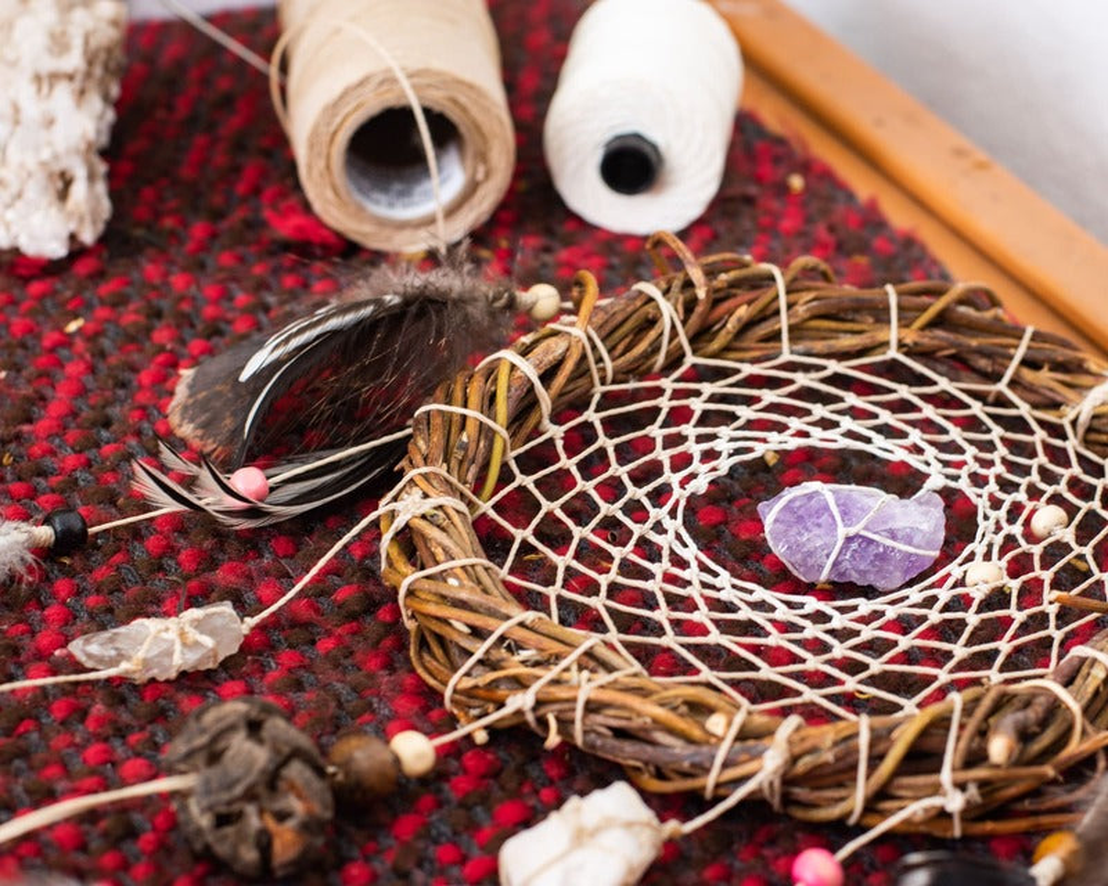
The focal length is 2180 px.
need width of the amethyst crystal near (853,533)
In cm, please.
2.1cm
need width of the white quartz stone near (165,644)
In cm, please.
1.3cm
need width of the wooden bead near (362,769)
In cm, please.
1.4cm
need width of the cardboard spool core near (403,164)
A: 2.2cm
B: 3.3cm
B
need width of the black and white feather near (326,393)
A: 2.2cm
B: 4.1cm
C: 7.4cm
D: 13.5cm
B
